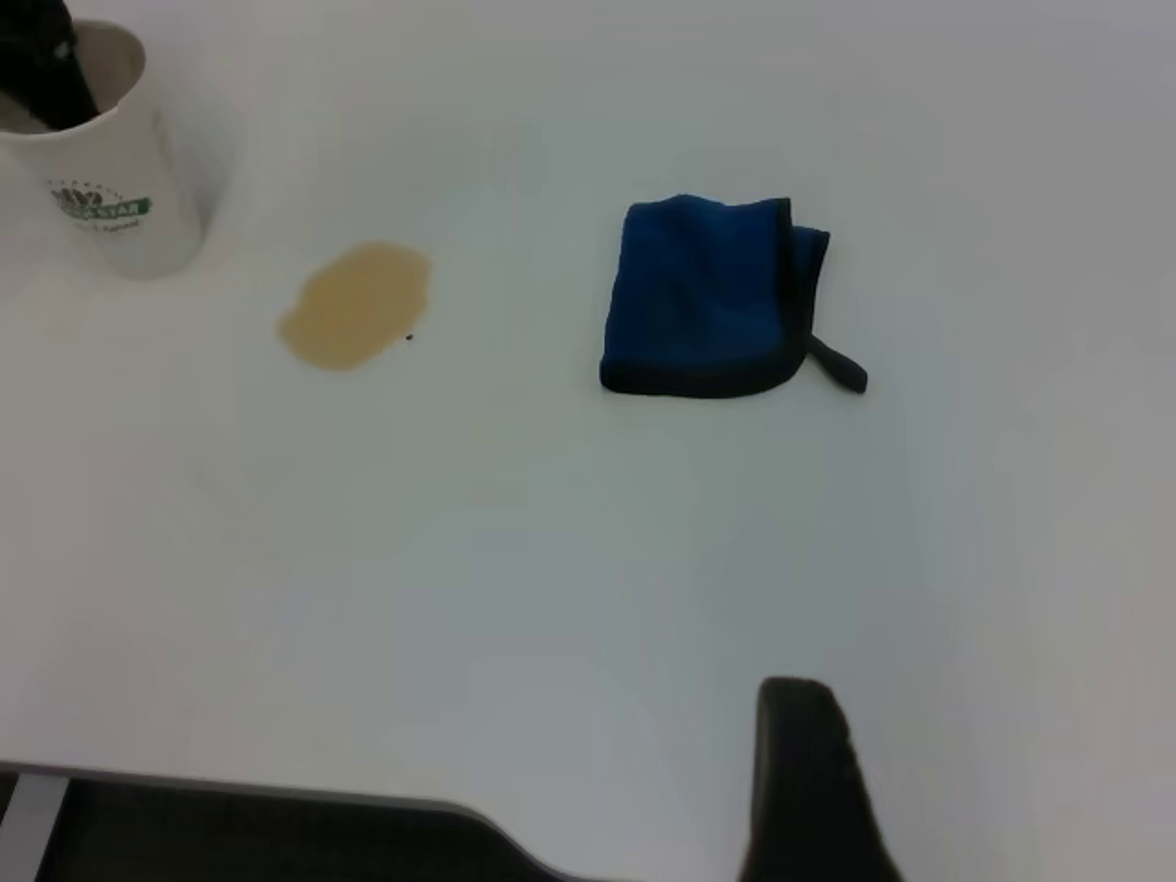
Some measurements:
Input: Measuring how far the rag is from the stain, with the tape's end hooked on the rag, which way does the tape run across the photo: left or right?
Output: Left.
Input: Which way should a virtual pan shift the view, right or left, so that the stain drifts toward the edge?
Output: Right.
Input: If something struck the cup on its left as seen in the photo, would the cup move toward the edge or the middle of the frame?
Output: The middle.
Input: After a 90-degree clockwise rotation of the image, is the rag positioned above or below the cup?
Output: Below.
